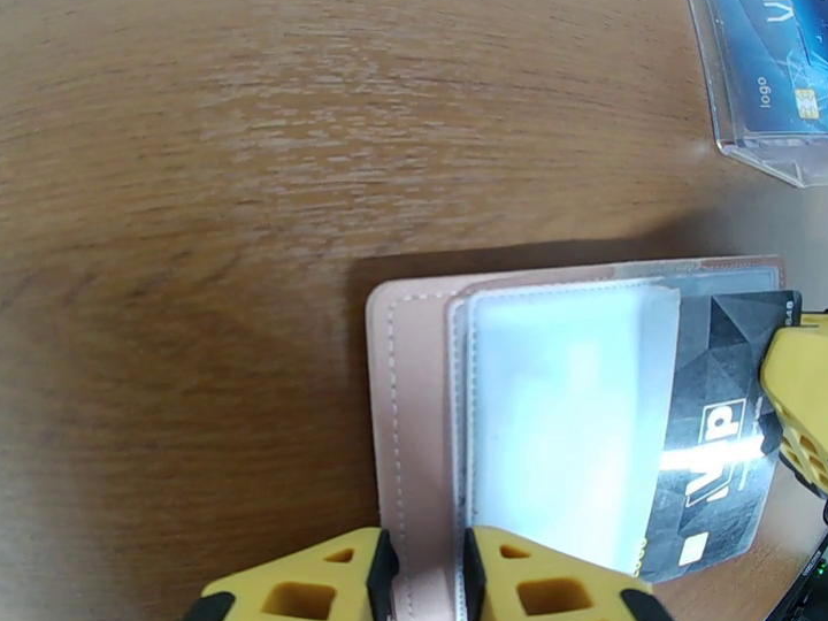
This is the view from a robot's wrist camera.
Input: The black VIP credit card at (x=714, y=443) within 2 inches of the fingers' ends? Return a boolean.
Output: false
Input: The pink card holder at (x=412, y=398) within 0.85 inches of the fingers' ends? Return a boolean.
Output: false
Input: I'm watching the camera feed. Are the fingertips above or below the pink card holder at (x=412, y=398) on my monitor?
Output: below
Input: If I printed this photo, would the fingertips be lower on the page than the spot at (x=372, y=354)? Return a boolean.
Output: true
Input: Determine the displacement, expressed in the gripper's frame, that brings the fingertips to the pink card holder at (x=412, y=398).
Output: 0.2 inches to the left / 1.2 inches up / 0.3 inches forward
